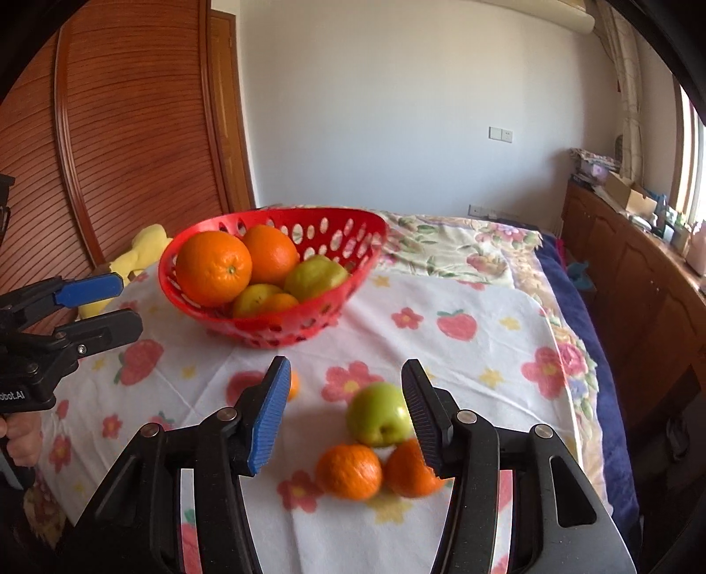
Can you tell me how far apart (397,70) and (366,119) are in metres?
0.437

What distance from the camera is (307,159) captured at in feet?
6.340

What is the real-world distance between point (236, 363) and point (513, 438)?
10.19 inches

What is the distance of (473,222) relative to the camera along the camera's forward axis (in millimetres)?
1103

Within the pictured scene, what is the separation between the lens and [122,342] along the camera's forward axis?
0.346 ft

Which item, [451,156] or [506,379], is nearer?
[506,379]

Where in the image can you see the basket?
[212,318]

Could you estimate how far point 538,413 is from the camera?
18.4 centimetres

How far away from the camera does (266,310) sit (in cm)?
22.6

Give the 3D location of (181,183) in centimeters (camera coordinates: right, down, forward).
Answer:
(-66.3, -43.6, 89.3)

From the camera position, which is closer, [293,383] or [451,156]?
[293,383]

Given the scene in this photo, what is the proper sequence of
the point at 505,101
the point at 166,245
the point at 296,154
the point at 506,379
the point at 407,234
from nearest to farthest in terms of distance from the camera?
1. the point at 506,379
2. the point at 166,245
3. the point at 407,234
4. the point at 505,101
5. the point at 296,154

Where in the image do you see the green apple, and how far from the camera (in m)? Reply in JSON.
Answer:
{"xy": [380, 413], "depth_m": 0.164}

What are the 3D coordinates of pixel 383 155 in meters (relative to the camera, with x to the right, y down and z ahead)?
(0.275, -0.970, 1.758)

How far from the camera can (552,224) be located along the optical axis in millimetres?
1580

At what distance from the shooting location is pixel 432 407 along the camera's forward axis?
83mm

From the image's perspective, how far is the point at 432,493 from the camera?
137 millimetres

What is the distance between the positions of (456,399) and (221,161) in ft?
4.260

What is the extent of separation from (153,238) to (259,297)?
1.909 feet
